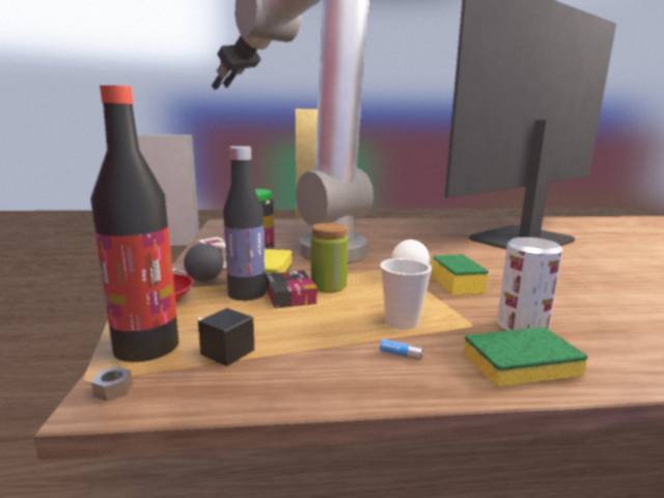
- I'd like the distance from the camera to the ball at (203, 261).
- 71.3 cm.
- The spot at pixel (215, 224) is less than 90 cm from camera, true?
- No.
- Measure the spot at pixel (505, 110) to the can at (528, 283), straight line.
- 47.2 cm.
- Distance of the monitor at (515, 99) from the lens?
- 88.5 cm.
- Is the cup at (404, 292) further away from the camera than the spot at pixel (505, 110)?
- No.
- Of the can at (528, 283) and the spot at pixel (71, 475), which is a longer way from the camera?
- The spot at pixel (71, 475).
